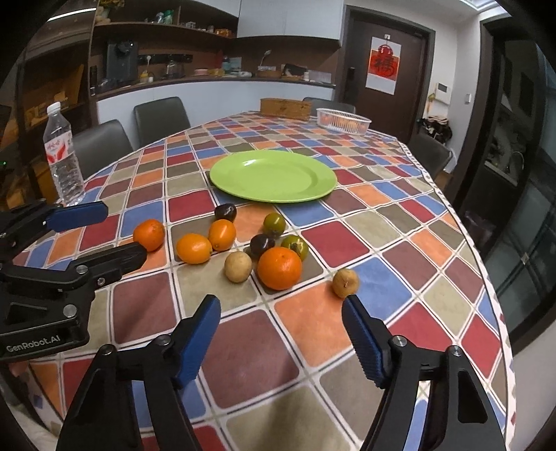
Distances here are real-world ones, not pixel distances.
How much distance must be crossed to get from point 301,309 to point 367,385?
9.0cm

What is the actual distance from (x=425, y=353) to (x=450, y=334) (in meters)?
0.167

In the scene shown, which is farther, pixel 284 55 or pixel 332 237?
pixel 284 55

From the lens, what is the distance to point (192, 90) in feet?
3.781

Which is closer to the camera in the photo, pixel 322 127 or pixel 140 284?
pixel 140 284

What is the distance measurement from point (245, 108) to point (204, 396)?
2345 mm

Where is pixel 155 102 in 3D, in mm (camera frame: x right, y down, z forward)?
(-717, -782, 883)

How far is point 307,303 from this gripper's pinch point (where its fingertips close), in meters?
0.067

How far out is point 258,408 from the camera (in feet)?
0.376

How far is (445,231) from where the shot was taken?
31.0 centimetres

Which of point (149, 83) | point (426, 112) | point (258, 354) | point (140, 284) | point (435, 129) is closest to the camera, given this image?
point (258, 354)

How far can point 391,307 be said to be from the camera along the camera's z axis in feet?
0.618

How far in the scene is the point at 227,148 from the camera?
501mm

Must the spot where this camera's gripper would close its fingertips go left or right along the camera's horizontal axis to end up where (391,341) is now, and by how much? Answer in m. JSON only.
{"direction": "right", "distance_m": 0.044}

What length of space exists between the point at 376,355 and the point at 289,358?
0.319 feet

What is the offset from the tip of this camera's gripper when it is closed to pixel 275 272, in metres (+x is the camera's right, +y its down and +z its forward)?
(-0.006, -0.008, 0.052)

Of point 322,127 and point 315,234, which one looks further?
point 322,127

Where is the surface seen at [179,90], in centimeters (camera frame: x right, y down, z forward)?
(-67.4, -98.4, 104.7)

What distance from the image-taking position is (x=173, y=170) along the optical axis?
0.390 metres

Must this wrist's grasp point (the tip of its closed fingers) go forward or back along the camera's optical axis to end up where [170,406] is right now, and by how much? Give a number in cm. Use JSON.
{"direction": "back", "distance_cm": 8.8}

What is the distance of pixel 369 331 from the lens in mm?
82

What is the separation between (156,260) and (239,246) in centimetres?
9.7

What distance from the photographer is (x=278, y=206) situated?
0.996 ft

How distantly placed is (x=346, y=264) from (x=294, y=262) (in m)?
0.076

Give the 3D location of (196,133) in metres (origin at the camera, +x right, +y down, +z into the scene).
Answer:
(-0.298, -0.373, 0.645)

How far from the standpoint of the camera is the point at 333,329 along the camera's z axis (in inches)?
6.66

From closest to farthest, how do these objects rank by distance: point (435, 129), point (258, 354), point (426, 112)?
point (258, 354)
point (435, 129)
point (426, 112)
